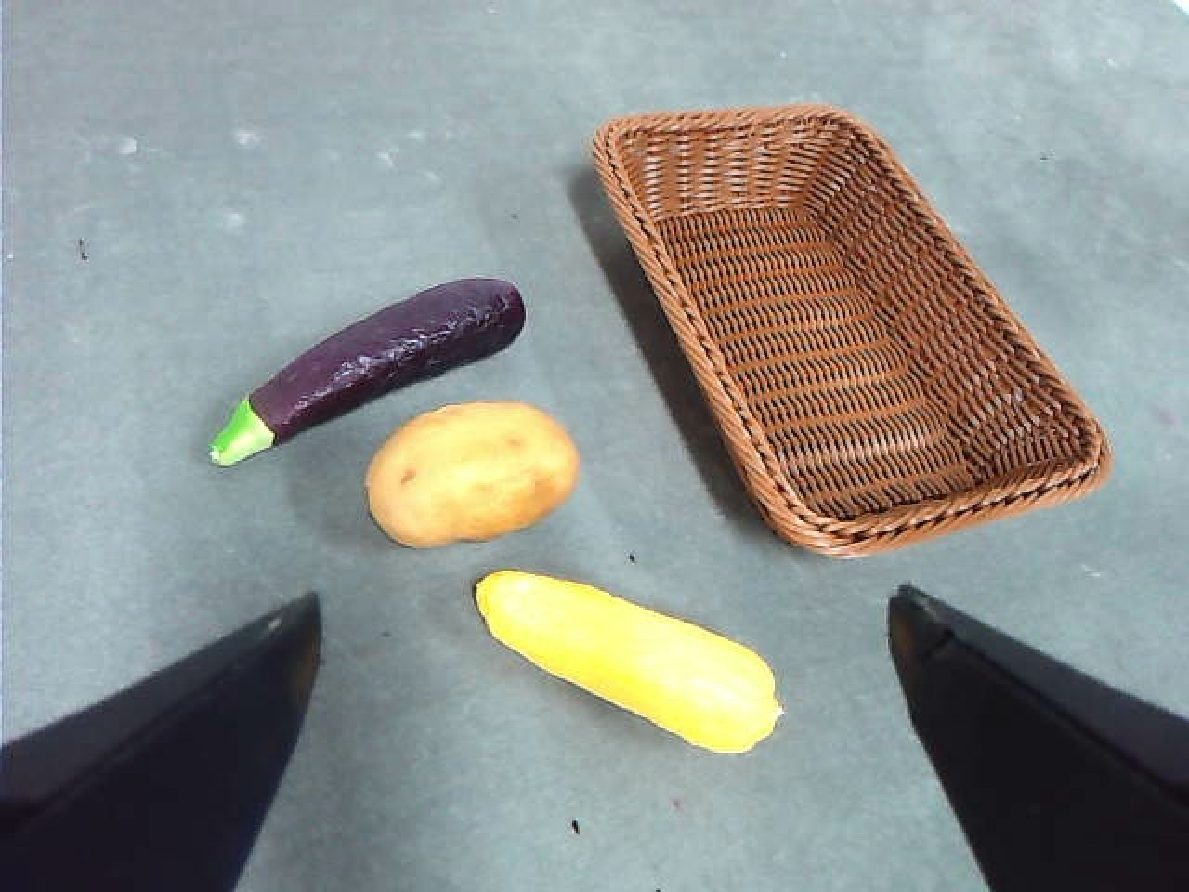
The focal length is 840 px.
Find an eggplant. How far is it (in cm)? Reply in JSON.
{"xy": [379, 354], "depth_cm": 41.0}
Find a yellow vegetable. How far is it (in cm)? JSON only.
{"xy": [627, 658], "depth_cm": 34.0}
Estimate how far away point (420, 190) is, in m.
0.530
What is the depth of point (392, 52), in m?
0.603
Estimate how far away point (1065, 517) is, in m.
0.480
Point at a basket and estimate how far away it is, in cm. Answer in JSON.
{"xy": [848, 318], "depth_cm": 52.5}
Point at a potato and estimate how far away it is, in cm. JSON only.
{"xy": [472, 472], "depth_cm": 35.9}
